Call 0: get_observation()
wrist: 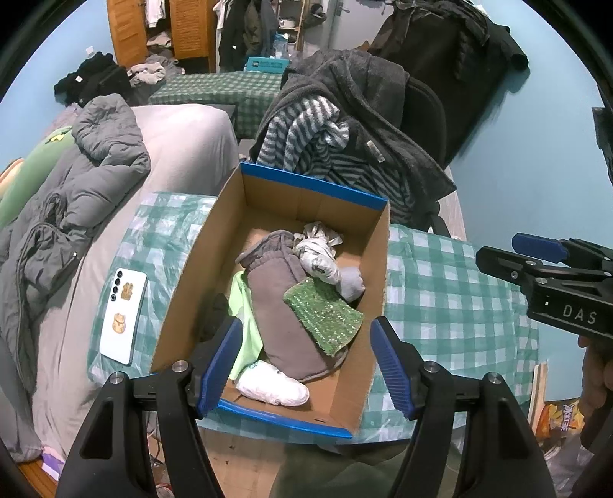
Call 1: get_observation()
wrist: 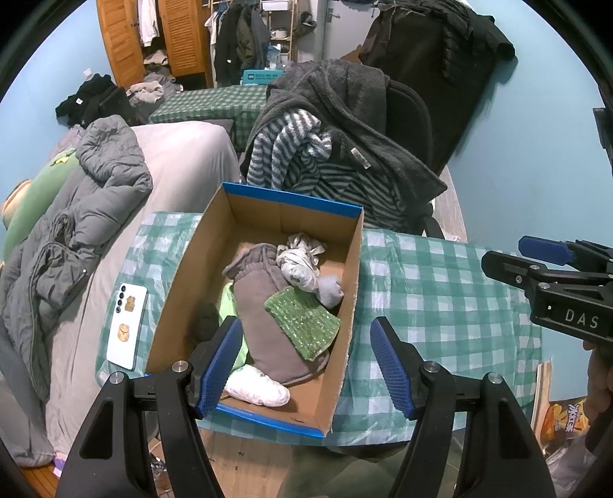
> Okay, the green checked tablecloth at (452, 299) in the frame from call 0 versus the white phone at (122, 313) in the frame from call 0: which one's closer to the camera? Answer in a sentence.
From the camera's viewpoint, the closer of the green checked tablecloth at (452, 299) in the frame from call 0 and the white phone at (122, 313) in the frame from call 0 is the white phone.
